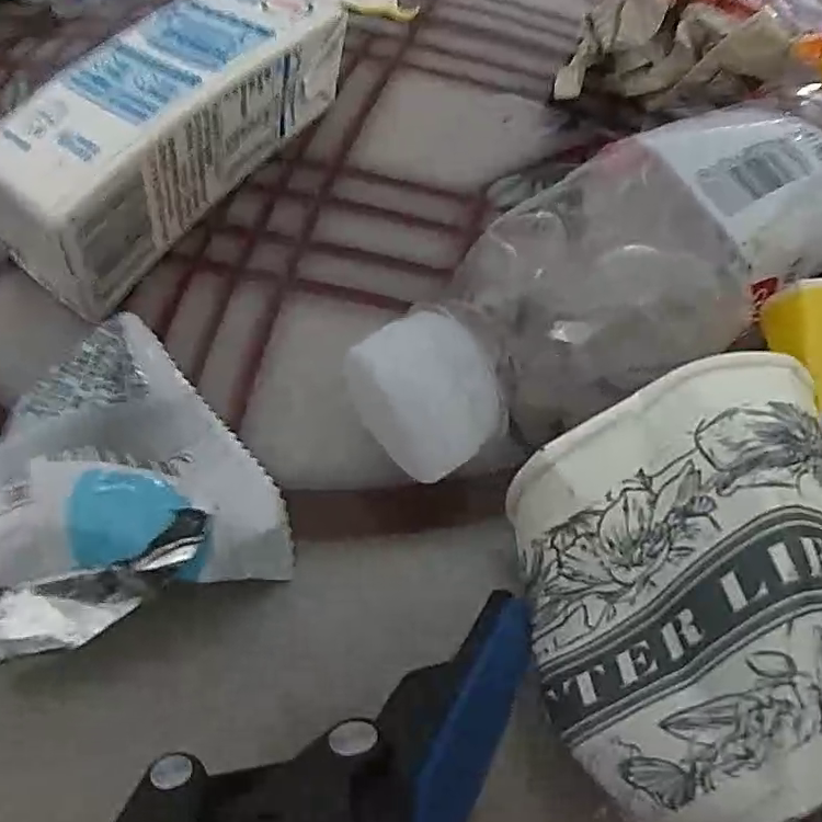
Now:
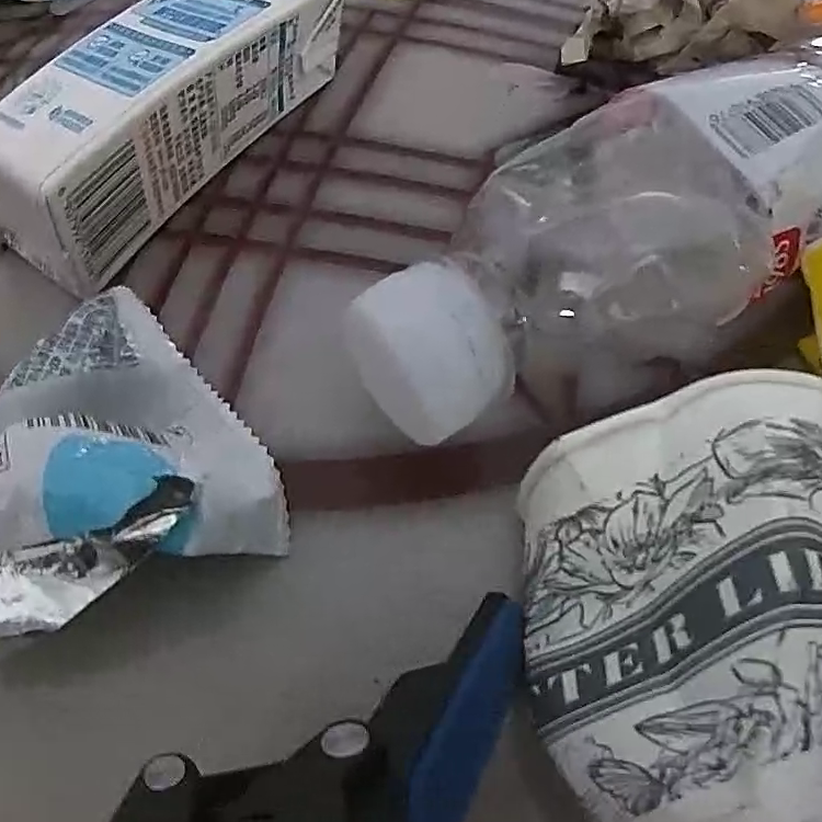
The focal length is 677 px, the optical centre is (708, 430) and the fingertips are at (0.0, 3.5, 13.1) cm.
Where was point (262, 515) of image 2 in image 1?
[269, 543]
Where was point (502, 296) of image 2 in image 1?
[496, 344]
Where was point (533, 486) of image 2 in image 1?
[520, 493]
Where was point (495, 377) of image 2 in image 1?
[490, 420]
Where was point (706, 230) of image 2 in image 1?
[689, 285]
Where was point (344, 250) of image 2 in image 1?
[343, 283]
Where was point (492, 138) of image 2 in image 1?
[485, 173]
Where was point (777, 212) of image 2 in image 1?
[756, 266]
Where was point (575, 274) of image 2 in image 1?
[566, 324]
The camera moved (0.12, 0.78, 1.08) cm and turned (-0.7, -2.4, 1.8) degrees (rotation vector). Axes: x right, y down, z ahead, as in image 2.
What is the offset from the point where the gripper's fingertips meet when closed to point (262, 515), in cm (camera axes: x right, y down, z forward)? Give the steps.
Same point in image 1: (269, 543)
Lens distortion: large, but it mostly cancels out here
Without the rotation = (269, 543) rotated by (0.7, 2.4, -1.8) degrees = (313, 545)
Shift in x = 313 - 262 = 51 px
Pixels from centre = 313 - 708 = -395 px
Depth = (focal length * move right - pixels from centre * move ahead) / shift = (677 * 0.12 - (-395) * 1.08) / 51 = (81.24 - (-426.6)) / 51 = 507.84 / 51 = 10.0 cm
Right of the camera ≈ -7.9 cm
Down from the camera ≈ 1.5 cm
From the fingertips = (right, down, depth) - fingertips = (-7.9, 1.5, 10.0) - (0.0, 3.5, 13.1) = (-7.9, -2.0, -3.1) cm
Would closing now pinch that exact spot? no
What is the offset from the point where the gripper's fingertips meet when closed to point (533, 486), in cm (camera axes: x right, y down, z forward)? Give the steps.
Same point in image 1: (520, 493)
Lens distortion: too large to triangulate
Depth by eye ≈ 12.7 cm
Right of the camera = (x - centre x) * depth / focal length = (533 - 708) * 12.7 / 677 = -3.3 cm
Down from the camera = (y - centre y) * depth / focal length = (486 - 430) * 12.7 / 677 = 1.1 cm
From the fingertips = (right, down, depth) - fingertips = (-3.3, 1.1, 12.7) - (0.0, 3.5, 13.1) = (-3.3, -2.4, -0.4) cm
Would closing now pinch that exact spot? no
